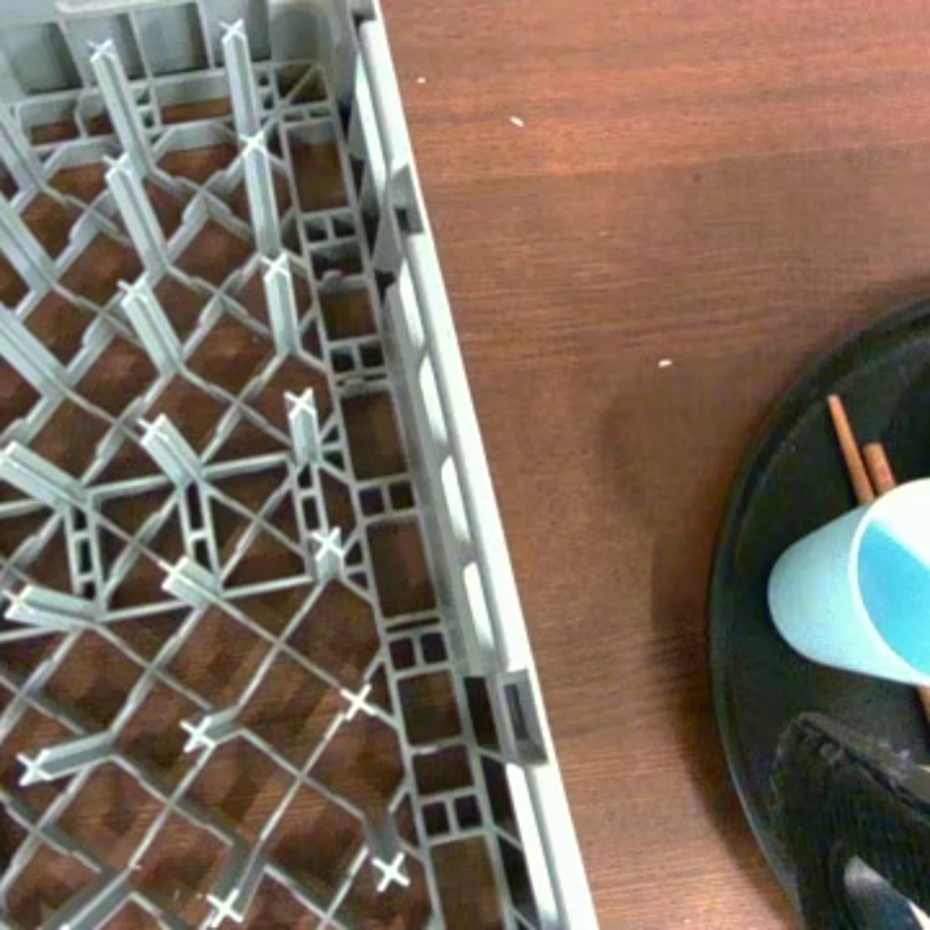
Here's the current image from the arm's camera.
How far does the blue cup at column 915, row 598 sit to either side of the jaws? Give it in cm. right: 22.3 cm
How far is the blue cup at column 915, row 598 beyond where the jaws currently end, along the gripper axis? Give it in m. 0.213 m
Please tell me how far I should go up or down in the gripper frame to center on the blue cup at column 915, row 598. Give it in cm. down: 12.6 cm
